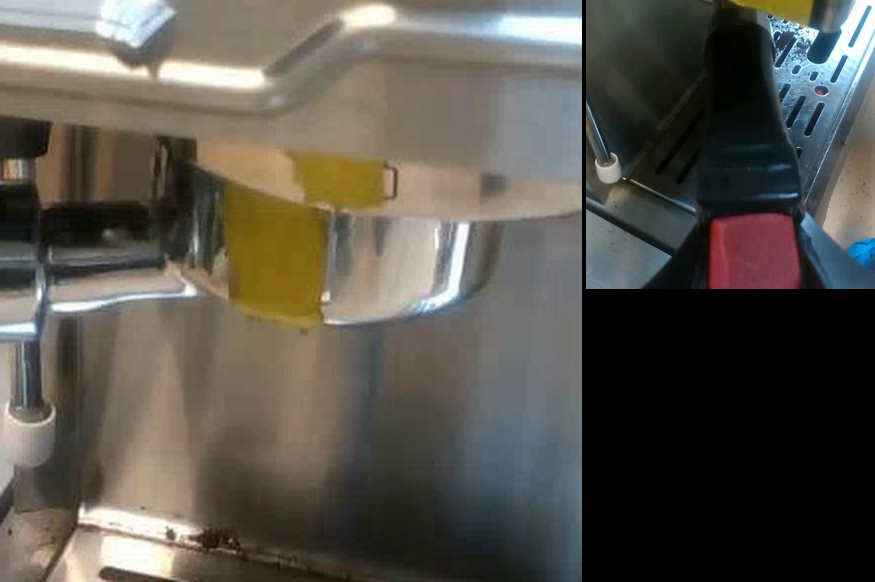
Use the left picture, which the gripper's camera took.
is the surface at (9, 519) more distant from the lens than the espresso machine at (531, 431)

yes

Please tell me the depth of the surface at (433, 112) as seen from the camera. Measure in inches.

The depth is 5.0 inches.

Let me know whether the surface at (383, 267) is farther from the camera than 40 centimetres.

no

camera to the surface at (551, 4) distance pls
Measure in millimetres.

Somewhere near 117 millimetres.

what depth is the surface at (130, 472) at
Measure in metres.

I'd estimate 0.317 metres.

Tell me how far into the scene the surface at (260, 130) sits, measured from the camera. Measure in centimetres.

The camera is 13.2 centimetres from the surface at (260, 130).

